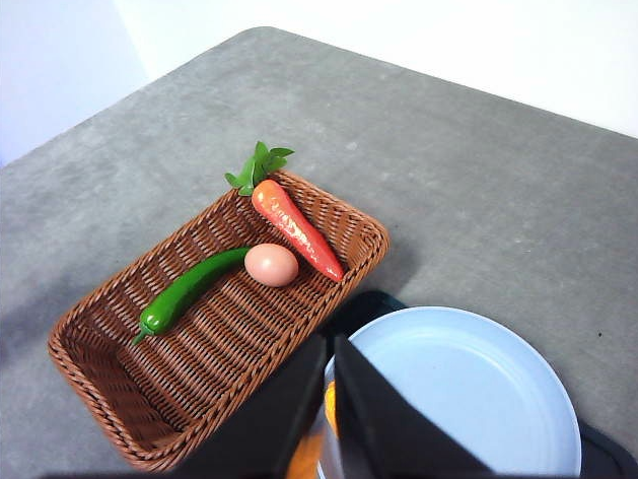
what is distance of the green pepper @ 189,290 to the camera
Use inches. 18.5 in
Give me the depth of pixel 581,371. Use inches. 15.5 in
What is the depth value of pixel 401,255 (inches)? 20.0 in
